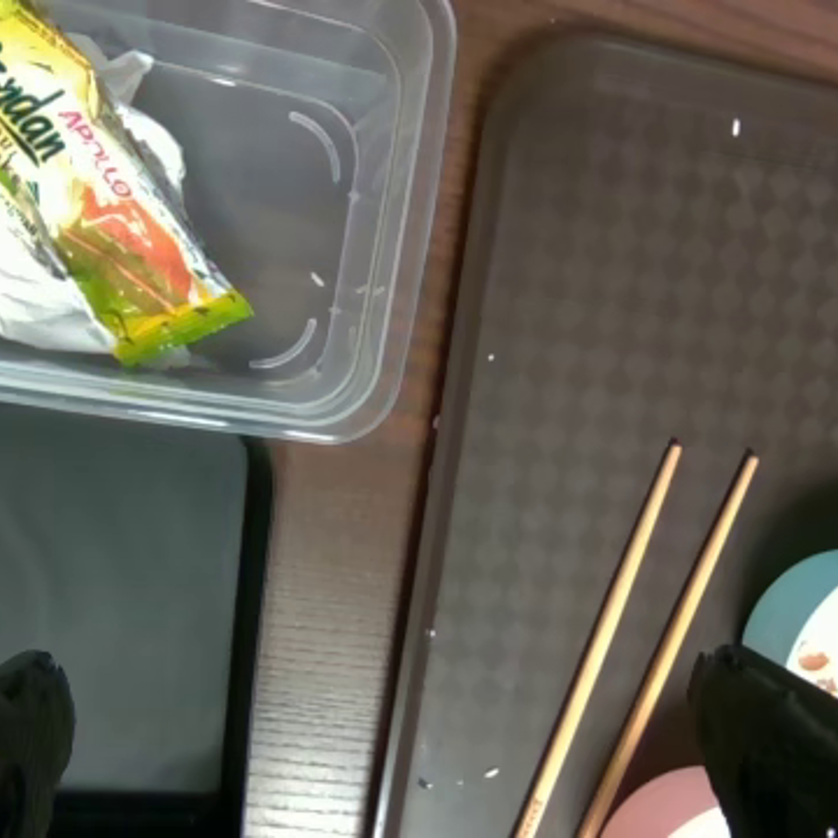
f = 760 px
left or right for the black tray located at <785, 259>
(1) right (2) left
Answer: 1
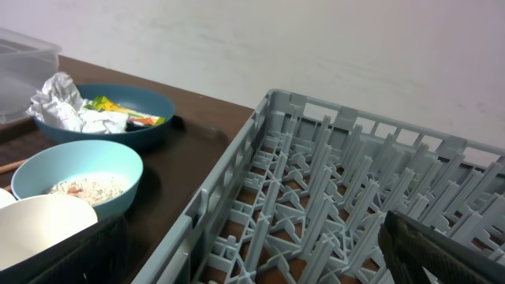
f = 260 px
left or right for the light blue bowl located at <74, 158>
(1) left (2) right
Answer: 1
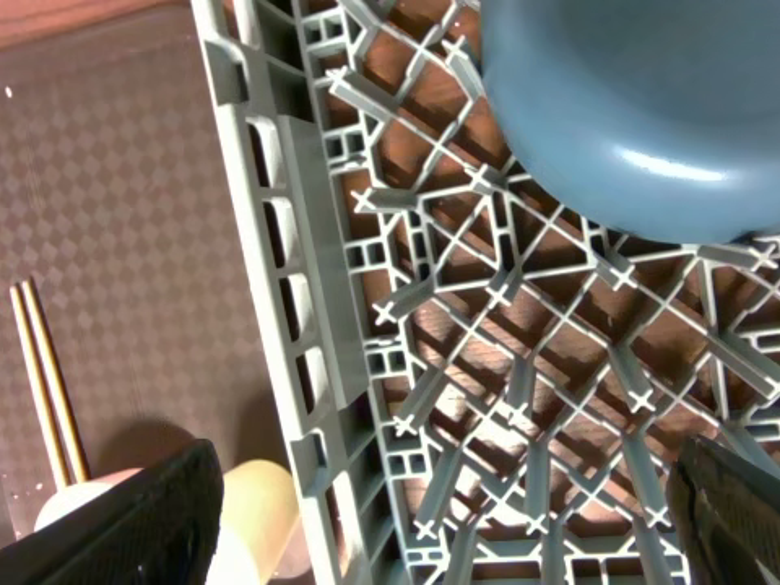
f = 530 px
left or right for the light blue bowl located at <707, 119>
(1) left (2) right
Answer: 2
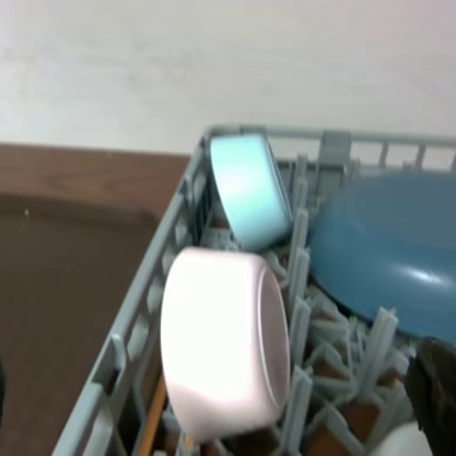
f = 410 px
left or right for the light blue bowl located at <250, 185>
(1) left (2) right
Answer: 2
